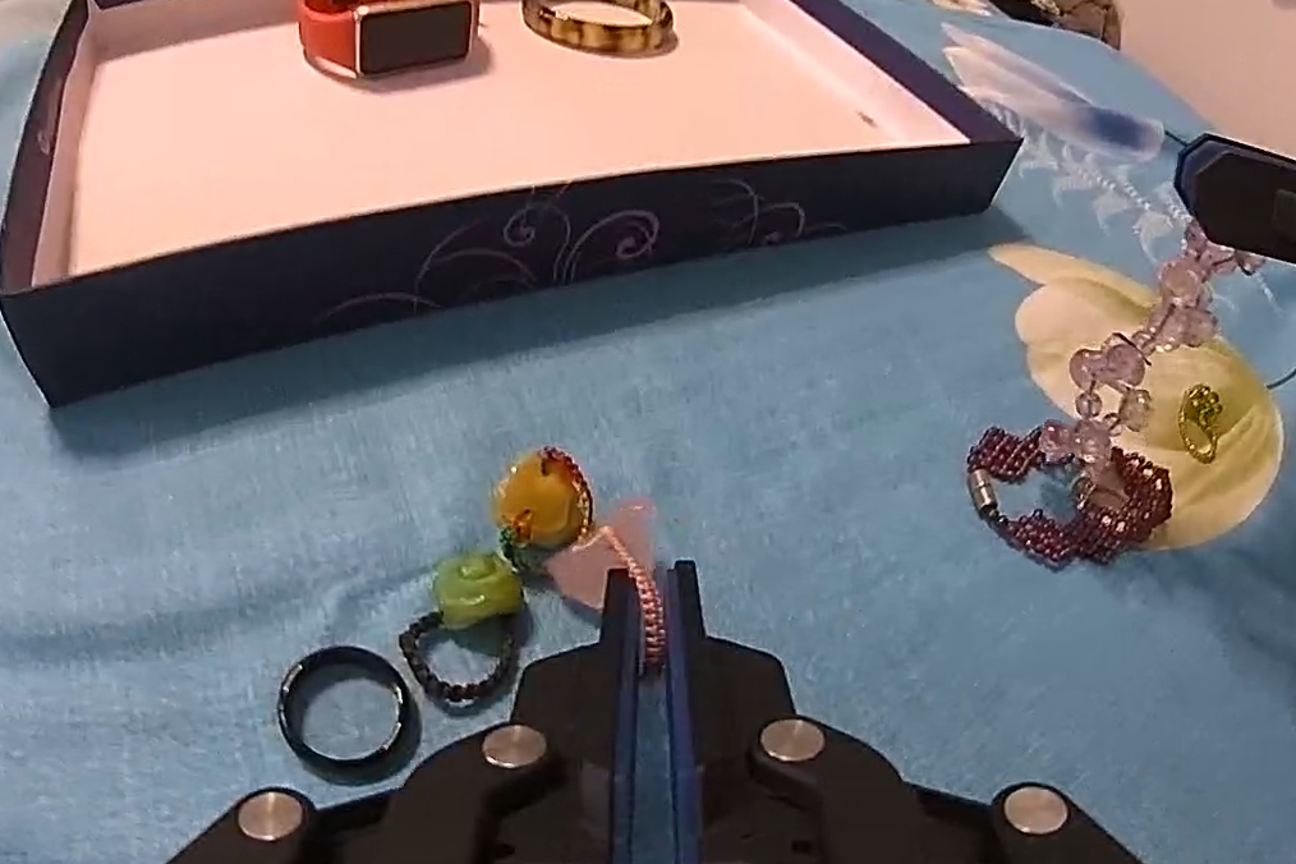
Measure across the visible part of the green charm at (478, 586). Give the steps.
True size ≈ 1.5 cm
Endpoints: (434, 601), (518, 574)
Size in the image = √((518 - 434)² + (601 - 574)²) = 88 px
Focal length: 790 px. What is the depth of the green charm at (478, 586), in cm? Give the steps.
Distance from the camera = focal length × true size / size in the image = 790 × 1.5 / 88 = 13.5 cm
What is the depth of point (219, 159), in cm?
19.7
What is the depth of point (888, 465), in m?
0.173
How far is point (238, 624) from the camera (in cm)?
11.8
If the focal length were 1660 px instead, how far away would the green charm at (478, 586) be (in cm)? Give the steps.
Distance from the camera = focal length × true size / size in the image = 1660 × 1.5 / 88 = 28.3 cm
